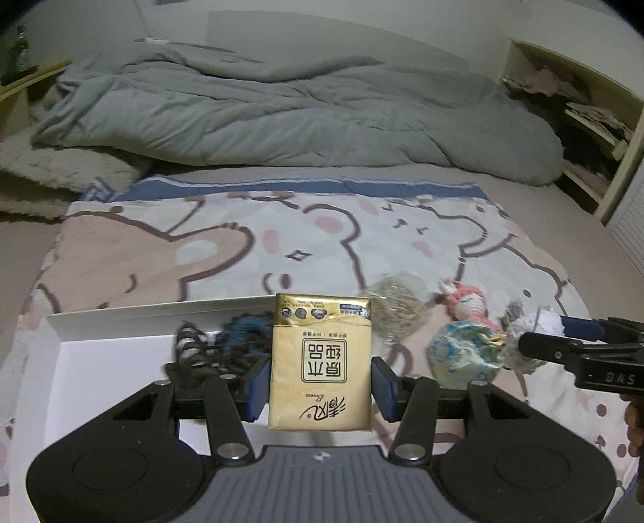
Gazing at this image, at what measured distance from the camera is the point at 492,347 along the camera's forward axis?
0.986 ft

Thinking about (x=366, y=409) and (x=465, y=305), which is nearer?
(x=366, y=409)

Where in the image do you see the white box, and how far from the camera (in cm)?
[101,346], 28.7 cm

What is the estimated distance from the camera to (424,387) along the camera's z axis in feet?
0.320

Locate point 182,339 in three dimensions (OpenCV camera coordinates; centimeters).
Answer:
(-13.2, 4.4, 26.2)

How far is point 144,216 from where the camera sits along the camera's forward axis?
43.0cm

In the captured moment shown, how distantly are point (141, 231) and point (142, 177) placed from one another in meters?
0.256

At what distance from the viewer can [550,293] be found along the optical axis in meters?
0.468

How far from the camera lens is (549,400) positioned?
315mm

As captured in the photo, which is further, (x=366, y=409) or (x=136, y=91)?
(x=136, y=91)

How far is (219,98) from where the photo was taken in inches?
23.85

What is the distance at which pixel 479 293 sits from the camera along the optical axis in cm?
38.2

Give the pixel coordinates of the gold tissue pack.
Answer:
[320, 362]

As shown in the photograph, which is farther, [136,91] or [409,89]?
[409,89]

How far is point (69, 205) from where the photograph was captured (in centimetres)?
42.5

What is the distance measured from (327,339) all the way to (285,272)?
0.887 ft

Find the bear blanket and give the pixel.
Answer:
(242, 250)

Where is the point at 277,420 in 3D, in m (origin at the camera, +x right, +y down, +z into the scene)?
(-0.020, 0.059, 0.131)

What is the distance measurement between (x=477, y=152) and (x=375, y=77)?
1.412ft

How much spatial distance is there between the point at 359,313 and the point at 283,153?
1.962 ft

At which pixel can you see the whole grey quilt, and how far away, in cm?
[282,121], 62.5 cm
